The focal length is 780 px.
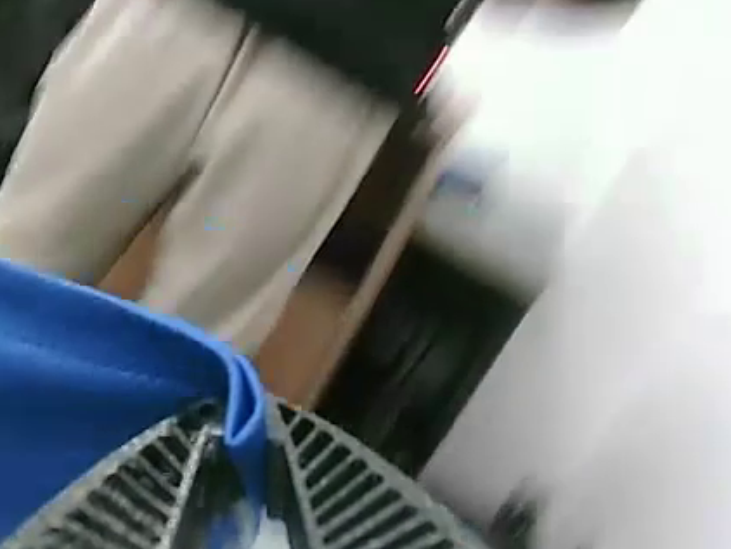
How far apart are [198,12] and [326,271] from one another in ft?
1.621

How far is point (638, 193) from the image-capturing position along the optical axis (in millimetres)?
1448

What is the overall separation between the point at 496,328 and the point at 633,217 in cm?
31.1

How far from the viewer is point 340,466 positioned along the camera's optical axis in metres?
0.109

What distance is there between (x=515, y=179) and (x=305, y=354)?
823 mm

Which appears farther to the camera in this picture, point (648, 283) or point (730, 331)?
point (648, 283)

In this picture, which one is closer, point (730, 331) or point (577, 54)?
point (730, 331)

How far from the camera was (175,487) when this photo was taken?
0.104 meters

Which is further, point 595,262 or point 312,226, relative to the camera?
point 595,262

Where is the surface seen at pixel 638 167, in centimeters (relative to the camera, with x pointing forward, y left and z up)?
(147.5, -49.3, 19.5)

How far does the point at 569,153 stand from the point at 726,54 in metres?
0.359

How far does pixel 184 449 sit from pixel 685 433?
3.668 feet

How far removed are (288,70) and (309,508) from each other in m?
0.692

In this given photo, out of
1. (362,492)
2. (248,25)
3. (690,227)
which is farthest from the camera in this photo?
(690,227)

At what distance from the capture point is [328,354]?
111.7 centimetres

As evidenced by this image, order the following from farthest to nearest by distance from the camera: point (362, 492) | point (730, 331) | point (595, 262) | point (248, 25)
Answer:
point (595, 262) > point (730, 331) > point (248, 25) > point (362, 492)

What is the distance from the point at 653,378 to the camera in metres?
1.224

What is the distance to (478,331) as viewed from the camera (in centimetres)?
150.0

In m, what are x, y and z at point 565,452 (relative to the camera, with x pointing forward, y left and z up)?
(1.359, -0.336, -0.301)

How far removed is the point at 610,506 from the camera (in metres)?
1.190

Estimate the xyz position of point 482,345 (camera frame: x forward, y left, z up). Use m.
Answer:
(1.516, -0.221, -0.135)

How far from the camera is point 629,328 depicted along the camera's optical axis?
132.8cm

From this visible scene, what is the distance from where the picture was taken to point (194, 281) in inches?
32.97
